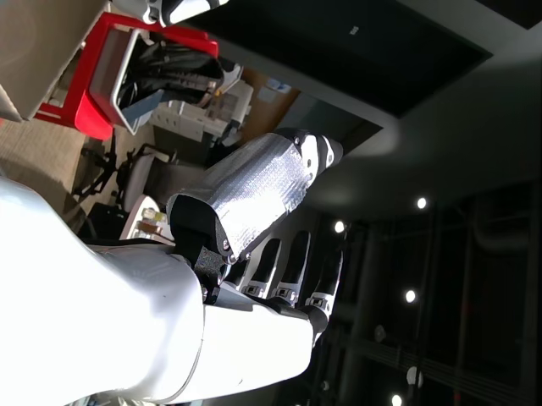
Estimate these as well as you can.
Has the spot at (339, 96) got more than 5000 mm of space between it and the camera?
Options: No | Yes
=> No
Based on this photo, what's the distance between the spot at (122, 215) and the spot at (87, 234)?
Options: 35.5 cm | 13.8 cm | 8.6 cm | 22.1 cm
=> 35.5 cm
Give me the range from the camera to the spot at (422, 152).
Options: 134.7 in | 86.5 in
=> 134.7 in
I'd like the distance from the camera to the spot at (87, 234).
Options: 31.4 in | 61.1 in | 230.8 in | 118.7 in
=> 118.7 in
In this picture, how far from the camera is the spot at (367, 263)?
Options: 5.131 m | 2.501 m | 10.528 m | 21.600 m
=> 5.131 m
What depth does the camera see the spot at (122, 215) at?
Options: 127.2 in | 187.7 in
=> 127.2 in
